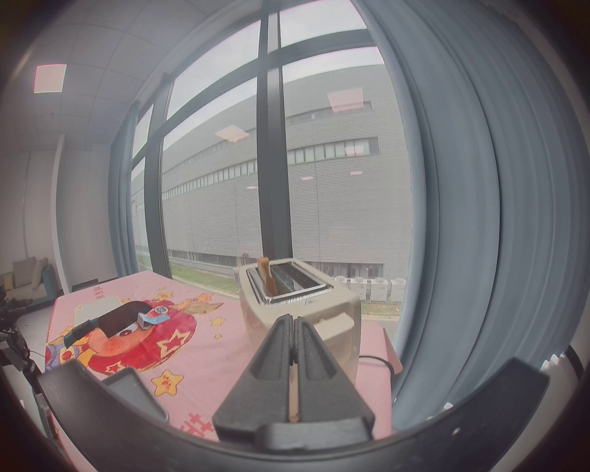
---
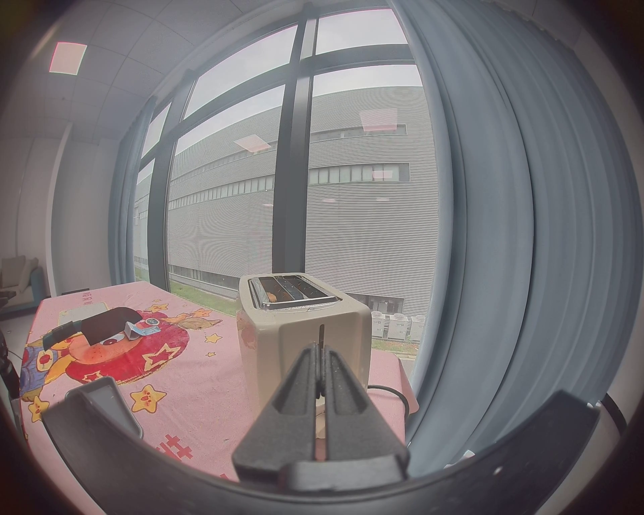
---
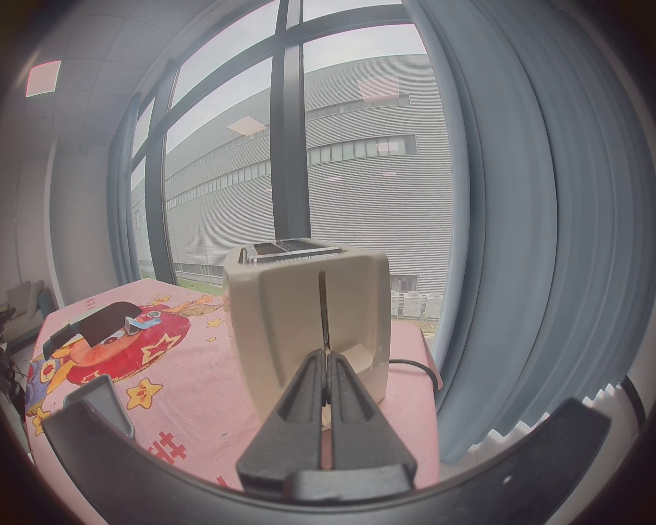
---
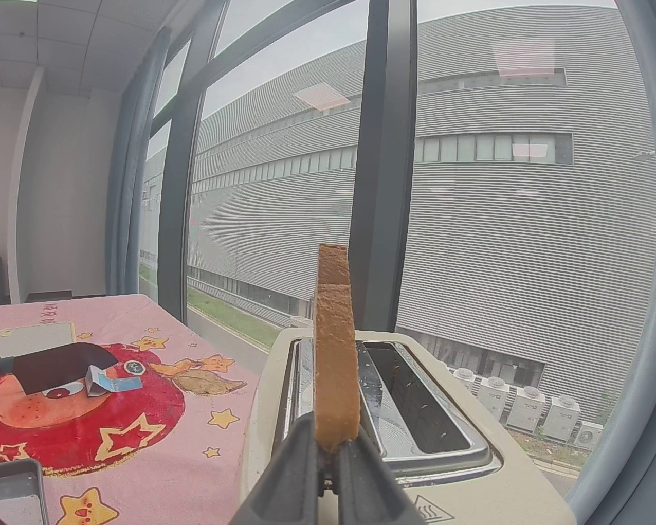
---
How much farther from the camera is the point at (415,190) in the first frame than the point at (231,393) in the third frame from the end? 17.4 centimeters
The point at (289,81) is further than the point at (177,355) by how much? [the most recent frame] 44.0 centimeters
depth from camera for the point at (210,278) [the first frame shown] 101.9 centimeters
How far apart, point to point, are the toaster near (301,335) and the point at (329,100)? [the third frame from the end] 96.3 centimeters
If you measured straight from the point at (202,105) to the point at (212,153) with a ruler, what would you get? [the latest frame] 53.3 centimeters
